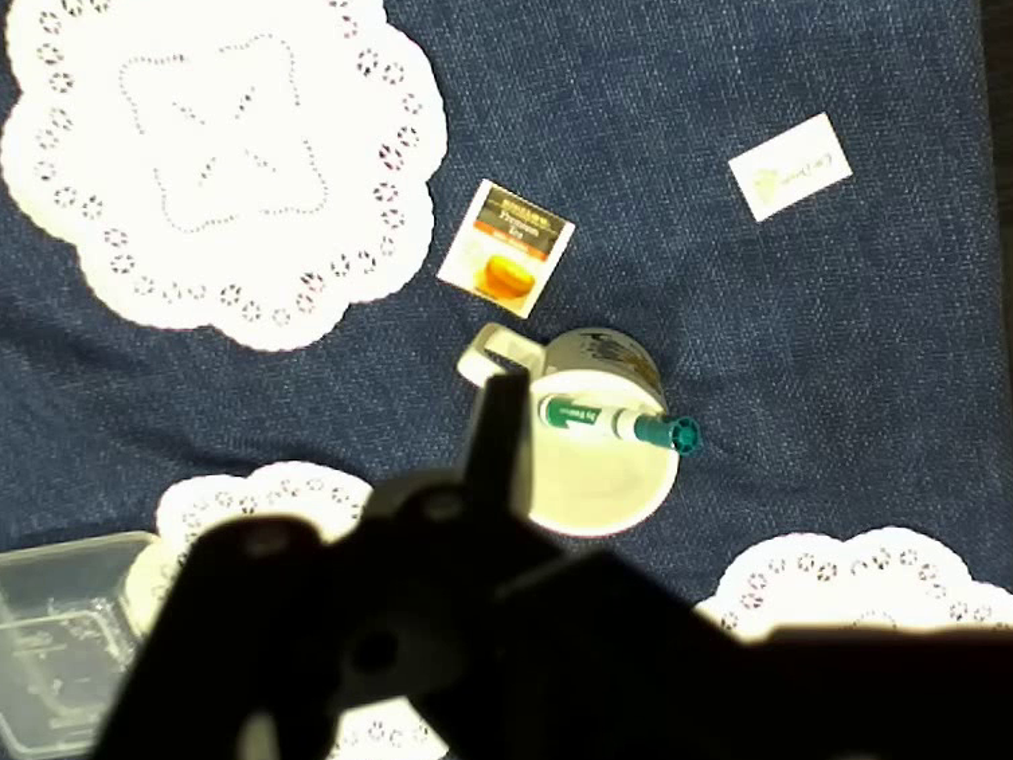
The small white packet is approximately 4 cm in width.
In the real world, the longest dimension of the small white packet is about 6 cm.
The distance of the small white packet near (790,168) from the green marker near (624,424) is about 17 cm.
The distance between the lens and the green marker is 51 cm.
